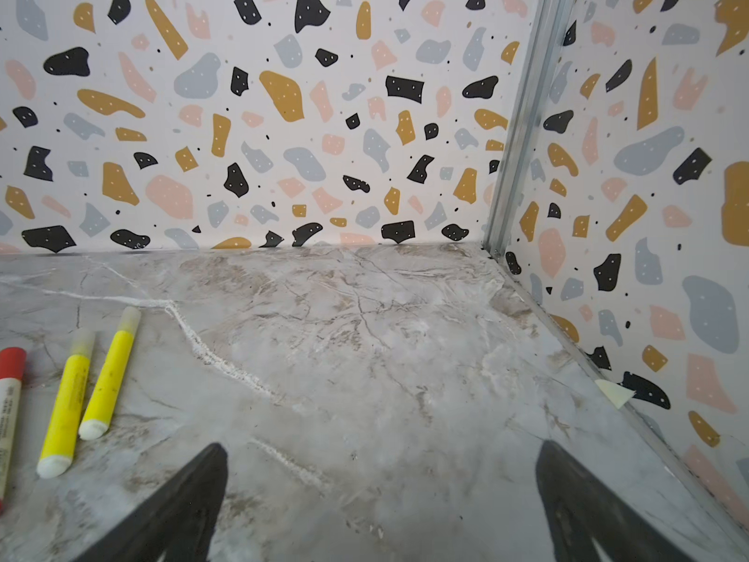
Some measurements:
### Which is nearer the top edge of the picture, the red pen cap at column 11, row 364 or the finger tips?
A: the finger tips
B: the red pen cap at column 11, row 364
B

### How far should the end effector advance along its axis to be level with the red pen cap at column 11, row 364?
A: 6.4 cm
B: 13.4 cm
B

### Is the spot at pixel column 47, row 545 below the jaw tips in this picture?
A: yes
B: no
A

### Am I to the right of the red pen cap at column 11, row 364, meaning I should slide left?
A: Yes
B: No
A

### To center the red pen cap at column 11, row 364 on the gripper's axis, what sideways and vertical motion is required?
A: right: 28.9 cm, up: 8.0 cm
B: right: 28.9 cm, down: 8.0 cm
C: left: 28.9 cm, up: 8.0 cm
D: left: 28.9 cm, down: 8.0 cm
D

